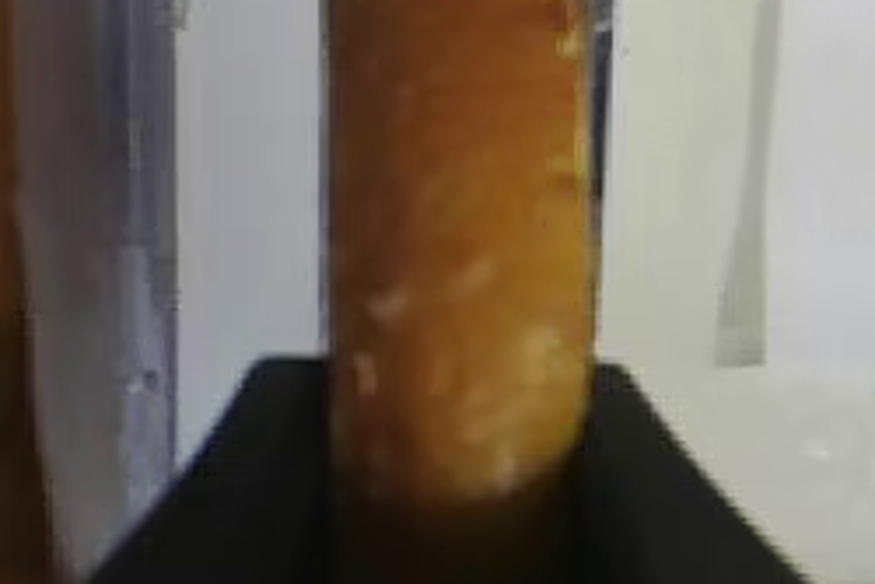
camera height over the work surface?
22.7 cm

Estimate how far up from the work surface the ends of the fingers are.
12.1 cm

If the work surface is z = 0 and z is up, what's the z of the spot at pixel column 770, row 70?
0.0 cm

